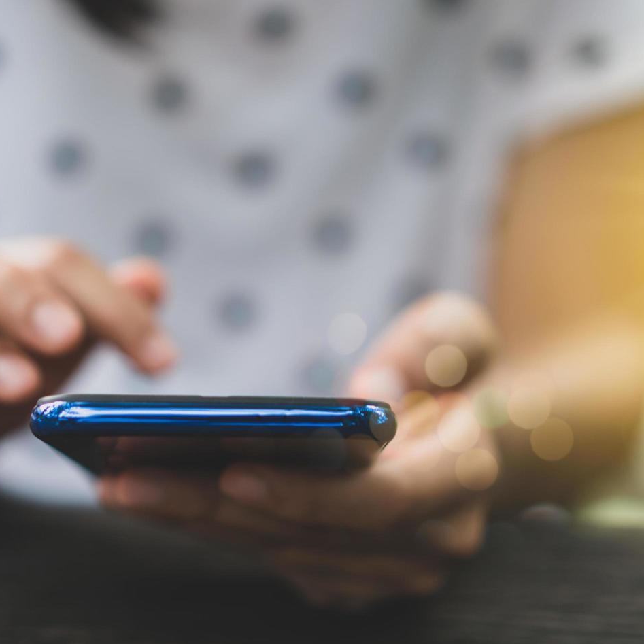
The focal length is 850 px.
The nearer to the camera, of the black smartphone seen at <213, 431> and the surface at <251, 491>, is the black smartphone seen at <213, 431>.
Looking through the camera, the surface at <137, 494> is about 228 mm away.
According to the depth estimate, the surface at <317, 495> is 231 mm from the camera.
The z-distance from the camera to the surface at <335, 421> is 172 mm.
